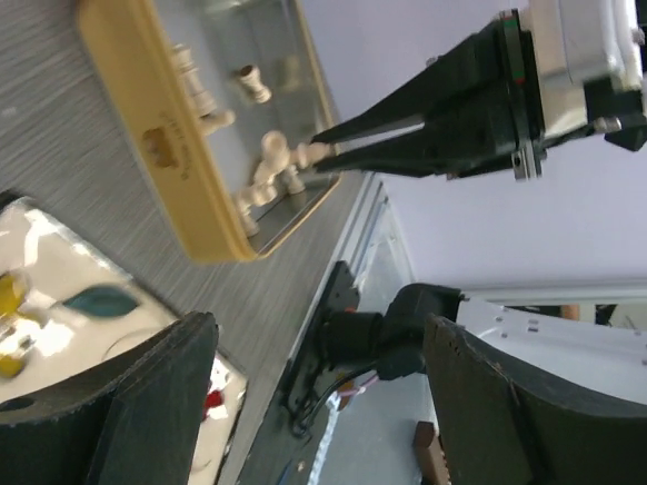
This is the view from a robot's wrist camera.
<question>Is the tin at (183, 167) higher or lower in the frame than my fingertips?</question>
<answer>higher</answer>
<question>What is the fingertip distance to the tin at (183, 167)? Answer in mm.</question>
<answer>169 millimetres</answer>
